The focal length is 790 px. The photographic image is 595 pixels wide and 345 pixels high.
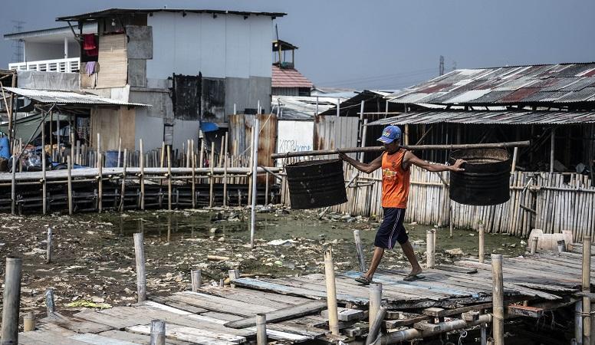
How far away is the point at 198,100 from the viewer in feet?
94.1

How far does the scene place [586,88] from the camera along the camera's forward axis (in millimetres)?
19109

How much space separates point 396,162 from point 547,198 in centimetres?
946

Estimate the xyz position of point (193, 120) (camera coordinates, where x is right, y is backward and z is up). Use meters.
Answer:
(-3.77, -28.64, 1.88)

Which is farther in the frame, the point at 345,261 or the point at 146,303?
the point at 345,261

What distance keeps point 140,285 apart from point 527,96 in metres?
14.5

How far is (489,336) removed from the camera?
9.96m

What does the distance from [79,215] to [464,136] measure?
420 inches

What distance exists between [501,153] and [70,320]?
5.13 m

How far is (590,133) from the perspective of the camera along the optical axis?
19.2 metres

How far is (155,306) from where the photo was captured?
7645 mm

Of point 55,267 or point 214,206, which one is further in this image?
point 214,206

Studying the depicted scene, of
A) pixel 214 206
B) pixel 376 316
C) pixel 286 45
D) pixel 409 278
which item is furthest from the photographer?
pixel 286 45

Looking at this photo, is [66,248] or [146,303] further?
[66,248]

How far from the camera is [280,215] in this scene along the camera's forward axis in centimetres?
2208

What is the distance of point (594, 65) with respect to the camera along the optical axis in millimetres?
21500

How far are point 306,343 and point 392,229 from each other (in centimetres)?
205

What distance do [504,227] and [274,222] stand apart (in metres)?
5.97

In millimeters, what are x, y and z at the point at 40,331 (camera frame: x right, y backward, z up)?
(-2168, -6652, -1341)

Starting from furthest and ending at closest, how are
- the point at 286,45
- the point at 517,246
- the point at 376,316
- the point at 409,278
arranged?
the point at 286,45, the point at 517,246, the point at 409,278, the point at 376,316

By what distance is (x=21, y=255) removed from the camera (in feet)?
49.3

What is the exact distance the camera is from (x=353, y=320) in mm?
7258

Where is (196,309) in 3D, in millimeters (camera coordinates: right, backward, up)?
(-969, -7586, -1315)
